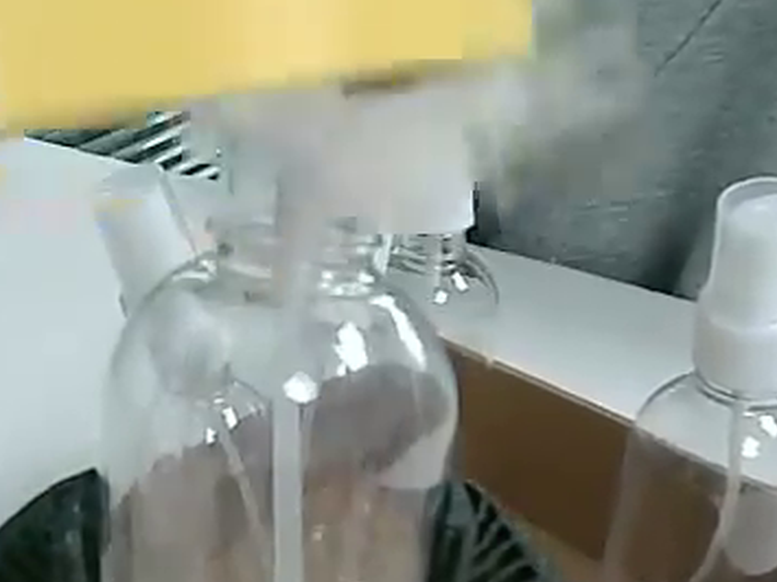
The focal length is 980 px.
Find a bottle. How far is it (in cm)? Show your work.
Pixel: (279, 434)
Endpoints: (110, 520), (423, 540)
Size in the image = sqrt((423 - 110)^2 + (540 - 520)^2) = 314 px
Physical size: about 4.0 cm
Depth = focal length * physical size / size in the image = 980 * 4.0 / 314 = 12.5 cm
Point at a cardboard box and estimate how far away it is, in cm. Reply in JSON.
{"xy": [537, 445], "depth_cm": 32.6}
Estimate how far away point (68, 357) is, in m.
0.45
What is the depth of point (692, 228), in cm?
46.1
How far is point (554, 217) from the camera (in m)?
0.50
